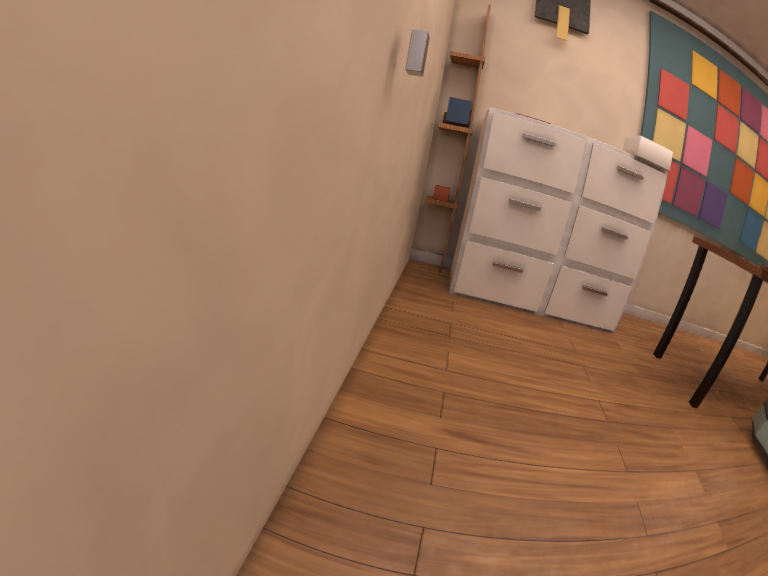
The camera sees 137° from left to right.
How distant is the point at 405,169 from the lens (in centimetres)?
126.0

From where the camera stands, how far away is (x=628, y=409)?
40.48 inches

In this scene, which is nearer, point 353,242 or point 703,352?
point 353,242

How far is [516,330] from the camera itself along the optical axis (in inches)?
61.42

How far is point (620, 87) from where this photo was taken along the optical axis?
150.5 cm

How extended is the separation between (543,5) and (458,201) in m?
1.619

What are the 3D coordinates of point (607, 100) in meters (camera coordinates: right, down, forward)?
(1.556, -1.306, 1.577)

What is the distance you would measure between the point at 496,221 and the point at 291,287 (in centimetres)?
141.1

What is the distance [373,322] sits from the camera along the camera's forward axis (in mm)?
1382

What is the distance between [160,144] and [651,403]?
1.794 metres

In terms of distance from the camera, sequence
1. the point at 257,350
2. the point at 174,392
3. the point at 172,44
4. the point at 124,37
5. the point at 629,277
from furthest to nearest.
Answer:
the point at 629,277 → the point at 257,350 → the point at 174,392 → the point at 172,44 → the point at 124,37

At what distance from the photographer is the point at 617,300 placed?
1600 millimetres

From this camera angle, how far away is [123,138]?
0.479ft

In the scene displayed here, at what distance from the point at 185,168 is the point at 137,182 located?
0.167 feet

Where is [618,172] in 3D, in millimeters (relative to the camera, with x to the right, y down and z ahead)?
(1284, -632, 1347)

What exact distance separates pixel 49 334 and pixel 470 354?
1.340 meters

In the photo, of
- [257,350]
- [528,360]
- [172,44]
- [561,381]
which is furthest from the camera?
[528,360]

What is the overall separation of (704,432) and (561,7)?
8.697 ft

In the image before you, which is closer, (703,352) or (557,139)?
(557,139)

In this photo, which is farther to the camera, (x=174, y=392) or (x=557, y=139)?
(x=557, y=139)

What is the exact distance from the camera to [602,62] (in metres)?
1.473

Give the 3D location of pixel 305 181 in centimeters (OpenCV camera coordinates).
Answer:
(-11.5, -15.6, 44.1)

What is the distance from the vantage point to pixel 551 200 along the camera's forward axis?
1.510 meters
